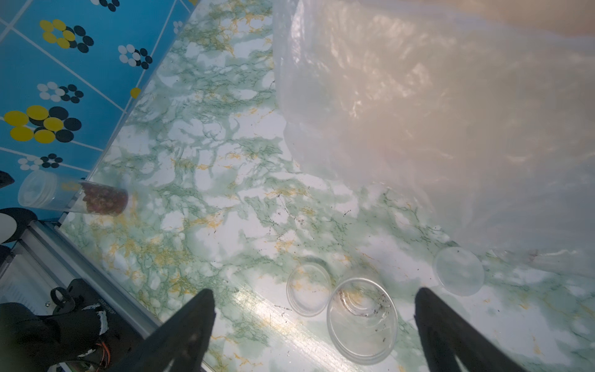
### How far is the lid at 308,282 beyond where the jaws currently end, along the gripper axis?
153 mm

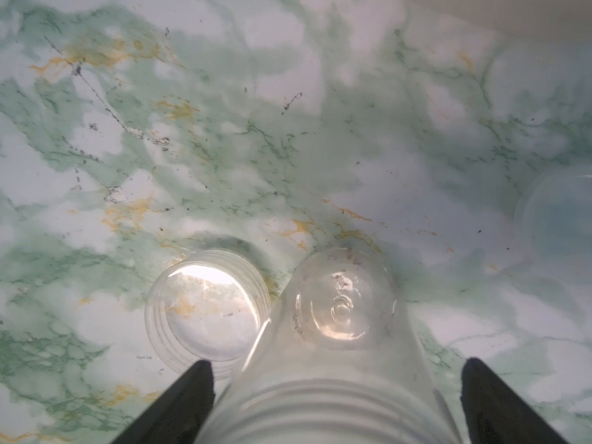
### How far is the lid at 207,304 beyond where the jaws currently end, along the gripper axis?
67 mm

